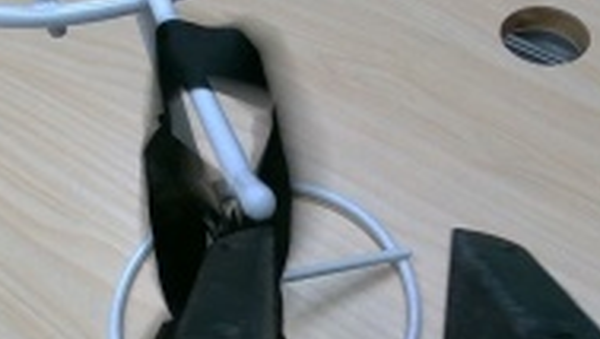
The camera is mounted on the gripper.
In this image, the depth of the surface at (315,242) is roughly 12.8 in.
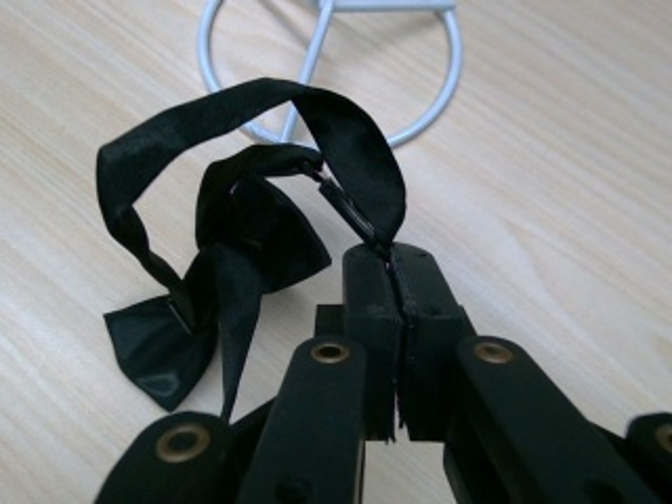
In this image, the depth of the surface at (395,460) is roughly 7.3 in.
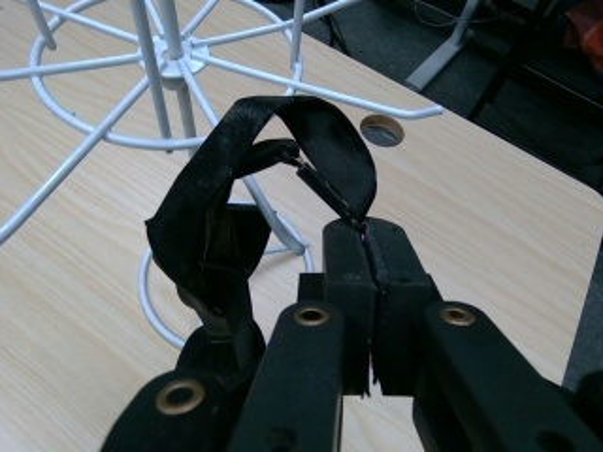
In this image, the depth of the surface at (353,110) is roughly 17.9 in.
